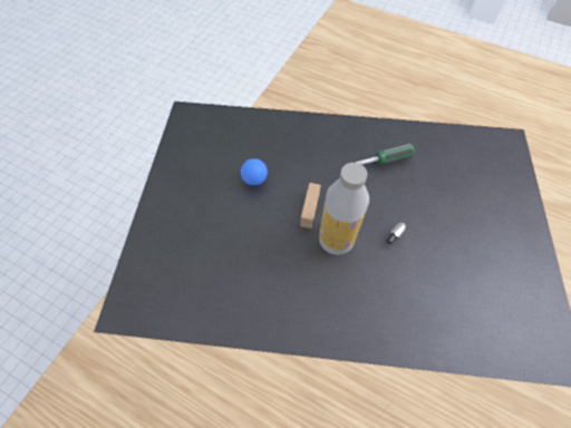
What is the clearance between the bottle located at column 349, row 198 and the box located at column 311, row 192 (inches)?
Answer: Roughly 0.6 inches
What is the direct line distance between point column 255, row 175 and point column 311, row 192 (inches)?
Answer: Roughly 3.7 inches
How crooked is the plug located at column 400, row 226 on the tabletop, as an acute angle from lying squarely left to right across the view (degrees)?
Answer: Roughly 49 degrees
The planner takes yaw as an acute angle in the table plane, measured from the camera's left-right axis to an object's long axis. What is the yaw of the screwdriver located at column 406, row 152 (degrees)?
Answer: Roughly 18 degrees
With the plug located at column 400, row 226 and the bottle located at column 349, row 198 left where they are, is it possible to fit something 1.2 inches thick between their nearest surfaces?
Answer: Yes
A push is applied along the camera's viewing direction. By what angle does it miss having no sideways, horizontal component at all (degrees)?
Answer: Roughly 29 degrees
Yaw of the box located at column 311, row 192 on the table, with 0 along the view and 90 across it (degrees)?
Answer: Roughly 13 degrees
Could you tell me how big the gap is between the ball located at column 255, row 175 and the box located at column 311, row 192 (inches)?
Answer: Roughly 2.9 inches
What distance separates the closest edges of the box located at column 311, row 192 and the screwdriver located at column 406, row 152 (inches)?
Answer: Roughly 3.2 inches
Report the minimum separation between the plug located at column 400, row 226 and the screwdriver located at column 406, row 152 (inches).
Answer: Roughly 4.5 inches
